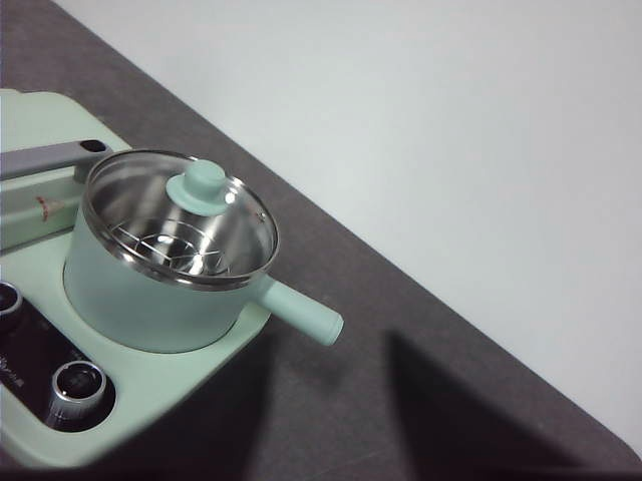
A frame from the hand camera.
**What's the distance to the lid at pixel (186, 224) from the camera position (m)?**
0.427m

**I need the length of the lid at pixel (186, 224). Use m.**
0.152m

